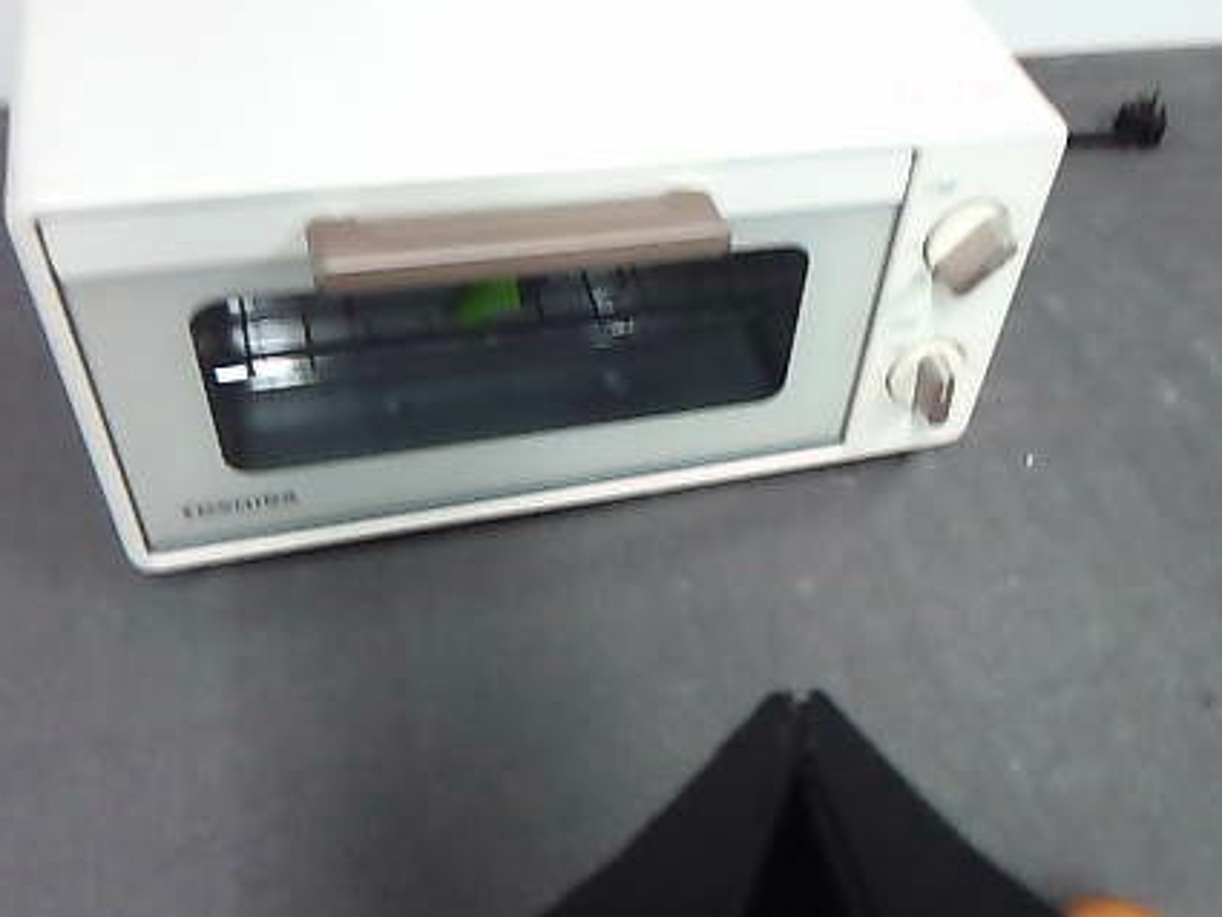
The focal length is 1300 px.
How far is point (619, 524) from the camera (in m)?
0.601
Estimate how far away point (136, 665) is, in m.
0.519
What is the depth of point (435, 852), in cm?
48.4
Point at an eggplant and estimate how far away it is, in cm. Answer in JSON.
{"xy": [490, 306], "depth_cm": 49.0}
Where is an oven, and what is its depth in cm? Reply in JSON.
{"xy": [516, 67], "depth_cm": 46.6}
